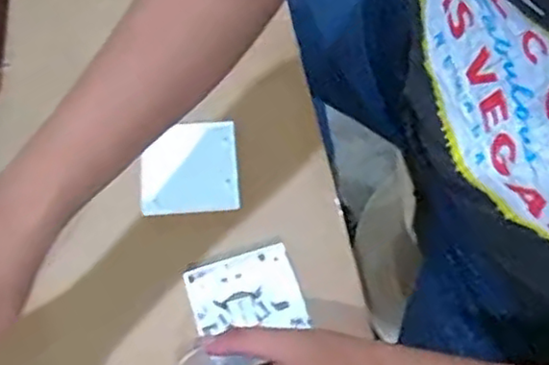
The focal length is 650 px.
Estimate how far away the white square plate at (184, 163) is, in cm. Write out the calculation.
Opposite edges: (140, 168), (238, 168)
Physical size: about 9.0 cm
Size in the image = 238 - 140 = 98 px
Distance = focal length * physical size / size in the image = 650 * 9.0 / 98 = 59.7 cm
